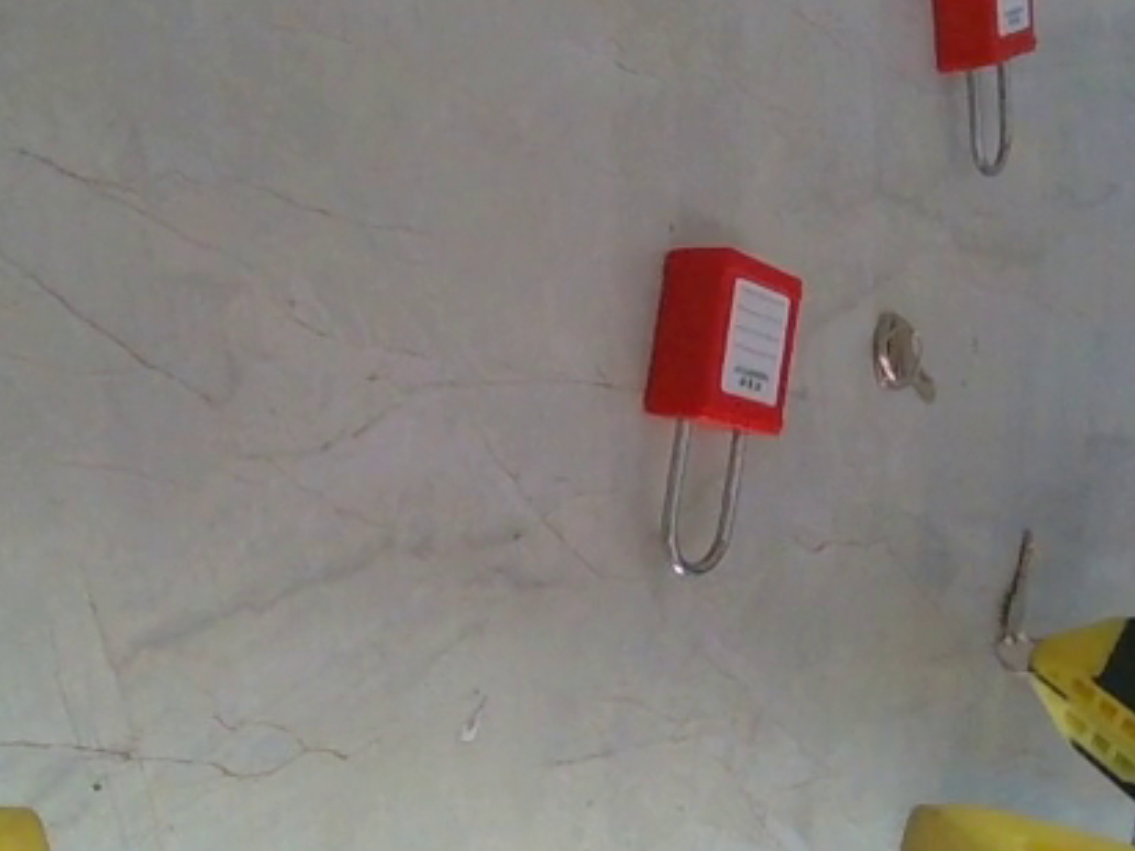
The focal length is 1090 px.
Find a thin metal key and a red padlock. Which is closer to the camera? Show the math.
Thin metal key: at (893, 342), depth ~ 38.1 cm
Red padlock: at (728, 312), depth ~ 27.9 cm
Depths: 27.9 < 38.1
Closer to the camera: red padlock
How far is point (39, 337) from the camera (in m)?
0.181
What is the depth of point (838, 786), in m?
0.388
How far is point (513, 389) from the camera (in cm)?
25.8
